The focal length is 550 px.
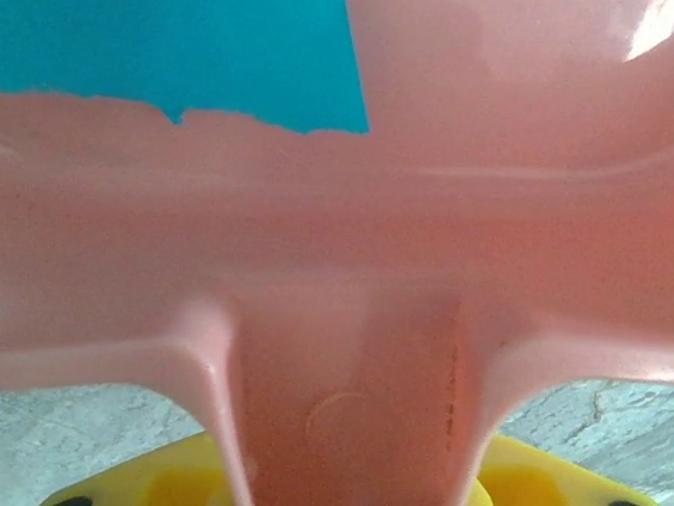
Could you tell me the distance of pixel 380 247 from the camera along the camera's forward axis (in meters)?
0.063

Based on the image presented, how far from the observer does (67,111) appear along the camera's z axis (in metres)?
0.072

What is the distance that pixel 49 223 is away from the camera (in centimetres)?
6.6

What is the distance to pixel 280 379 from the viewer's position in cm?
5.6

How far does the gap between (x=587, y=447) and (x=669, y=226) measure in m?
0.121

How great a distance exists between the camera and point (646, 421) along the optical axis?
155 millimetres

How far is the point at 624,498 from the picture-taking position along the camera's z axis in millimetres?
63

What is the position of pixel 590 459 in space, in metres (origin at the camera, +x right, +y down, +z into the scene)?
(0.077, 0.063, 0.167)

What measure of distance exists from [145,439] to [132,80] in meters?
0.098

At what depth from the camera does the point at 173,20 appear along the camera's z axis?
67 mm

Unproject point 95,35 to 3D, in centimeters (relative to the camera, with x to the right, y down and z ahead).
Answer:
(-3.0, -2.7, 6.7)

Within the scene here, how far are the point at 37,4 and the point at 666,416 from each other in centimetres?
17.5

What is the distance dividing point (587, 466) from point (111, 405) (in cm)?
14.0

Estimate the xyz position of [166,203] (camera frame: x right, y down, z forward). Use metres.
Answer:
(-0.022, -0.006, 0.071)

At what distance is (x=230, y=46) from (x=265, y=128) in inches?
0.44

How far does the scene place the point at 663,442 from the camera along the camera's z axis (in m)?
0.164

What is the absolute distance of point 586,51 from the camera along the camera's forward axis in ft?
0.231

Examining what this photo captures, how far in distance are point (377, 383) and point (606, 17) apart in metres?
0.054
